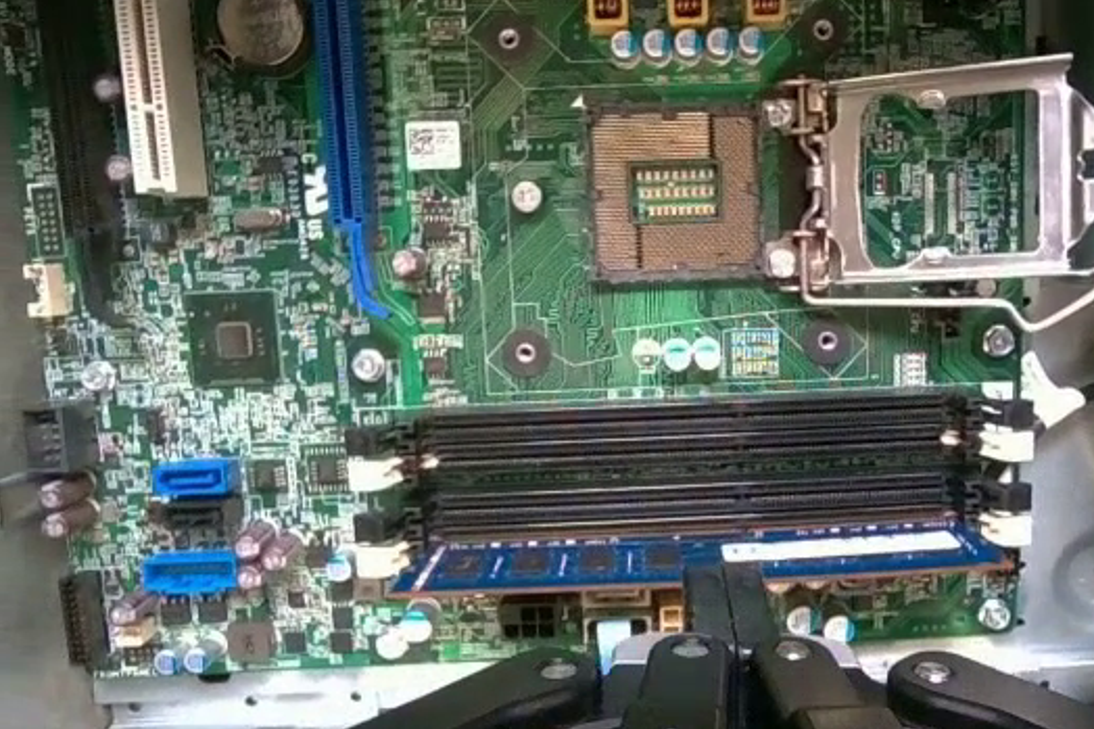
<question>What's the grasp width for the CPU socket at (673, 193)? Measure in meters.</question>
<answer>0.040 m</answer>
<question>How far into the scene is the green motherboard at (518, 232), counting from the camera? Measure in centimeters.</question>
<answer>20.2 cm</answer>
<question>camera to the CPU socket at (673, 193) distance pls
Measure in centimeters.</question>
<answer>20.1 cm</answer>
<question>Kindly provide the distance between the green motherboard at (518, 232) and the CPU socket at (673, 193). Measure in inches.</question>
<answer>1.5 in</answer>
